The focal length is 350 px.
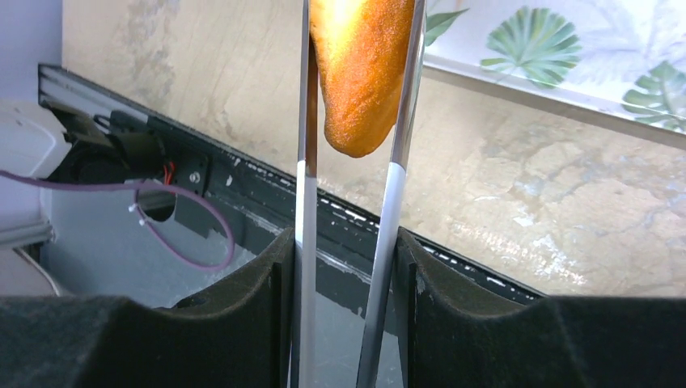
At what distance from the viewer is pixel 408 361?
4.48 inches

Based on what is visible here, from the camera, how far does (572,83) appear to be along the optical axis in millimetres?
276

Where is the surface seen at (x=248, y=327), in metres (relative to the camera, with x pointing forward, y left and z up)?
(0.075, 0.022, -0.028)

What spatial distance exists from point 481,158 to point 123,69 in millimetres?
505

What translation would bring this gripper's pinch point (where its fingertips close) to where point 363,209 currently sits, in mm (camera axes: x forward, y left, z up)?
(233, -17, 4)

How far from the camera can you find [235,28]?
0.406 metres

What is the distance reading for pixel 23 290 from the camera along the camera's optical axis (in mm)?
618

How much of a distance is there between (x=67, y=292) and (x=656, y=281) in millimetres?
889

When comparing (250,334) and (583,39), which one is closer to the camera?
(250,334)

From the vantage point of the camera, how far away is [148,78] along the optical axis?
1.578 ft

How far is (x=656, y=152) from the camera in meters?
0.265

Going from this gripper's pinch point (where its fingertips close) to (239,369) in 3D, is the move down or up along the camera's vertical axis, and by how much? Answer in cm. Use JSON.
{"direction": "down", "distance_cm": 1.8}

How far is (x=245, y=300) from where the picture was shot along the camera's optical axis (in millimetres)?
75

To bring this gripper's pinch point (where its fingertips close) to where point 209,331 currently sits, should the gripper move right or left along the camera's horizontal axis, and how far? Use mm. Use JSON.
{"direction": "left", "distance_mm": 21}

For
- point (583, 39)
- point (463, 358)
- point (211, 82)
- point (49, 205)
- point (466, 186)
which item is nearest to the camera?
point (463, 358)

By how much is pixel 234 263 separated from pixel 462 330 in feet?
1.475

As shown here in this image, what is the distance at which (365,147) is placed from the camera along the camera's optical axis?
14.9 centimetres

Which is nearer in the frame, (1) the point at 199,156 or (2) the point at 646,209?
(2) the point at 646,209

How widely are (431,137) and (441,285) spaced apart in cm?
26.8

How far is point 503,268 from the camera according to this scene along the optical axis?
0.331 meters

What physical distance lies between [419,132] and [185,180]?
0.318 metres

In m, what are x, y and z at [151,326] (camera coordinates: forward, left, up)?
(0.043, 0.025, -0.016)

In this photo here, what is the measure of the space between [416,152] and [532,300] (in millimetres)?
176

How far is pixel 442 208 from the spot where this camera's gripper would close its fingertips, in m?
0.216

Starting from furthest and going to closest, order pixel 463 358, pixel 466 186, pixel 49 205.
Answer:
pixel 49 205 > pixel 466 186 > pixel 463 358

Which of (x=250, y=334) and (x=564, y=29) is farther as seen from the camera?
(x=564, y=29)

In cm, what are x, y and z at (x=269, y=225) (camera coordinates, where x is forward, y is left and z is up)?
(43.1, 9.8, -3.4)
